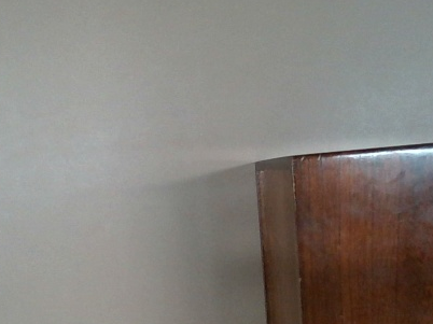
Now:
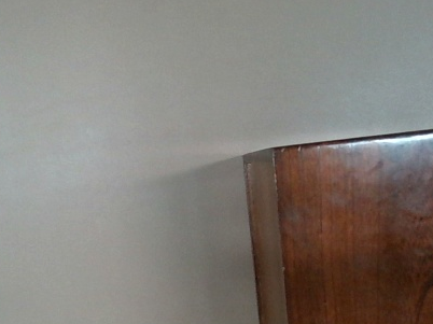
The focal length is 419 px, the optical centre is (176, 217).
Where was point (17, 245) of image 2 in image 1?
[24, 248]
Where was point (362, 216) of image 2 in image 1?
[381, 228]
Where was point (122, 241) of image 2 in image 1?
[130, 246]
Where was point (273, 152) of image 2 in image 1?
[291, 160]
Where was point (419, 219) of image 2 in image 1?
out of view
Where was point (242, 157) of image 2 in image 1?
[255, 165]
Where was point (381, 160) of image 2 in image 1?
[403, 172]
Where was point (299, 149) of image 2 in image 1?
[319, 158]
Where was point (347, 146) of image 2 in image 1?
[368, 157]
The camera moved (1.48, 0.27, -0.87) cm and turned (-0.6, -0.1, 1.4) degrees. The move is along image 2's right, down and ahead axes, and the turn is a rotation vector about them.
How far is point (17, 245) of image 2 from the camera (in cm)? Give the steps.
In image 1: (24, 248)
Lens distortion: small
Without the rotation = (24, 248) rotated by (0.6, 0.1, -1.4) degrees = (26, 247)
Shift in x = 26 - 17 = 9 px, too small to triangulate
Depth ≈ 62.0 cm
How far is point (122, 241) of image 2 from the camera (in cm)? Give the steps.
In image 1: (130, 246)
Lens distortion: small
Without the rotation = (130, 246) rotated by (0.6, 0.1, -1.4) degrees = (131, 243)
Shift in x = 131 - 122 = 9 px, too small to triangulate
Depth ≈ 61.4 cm
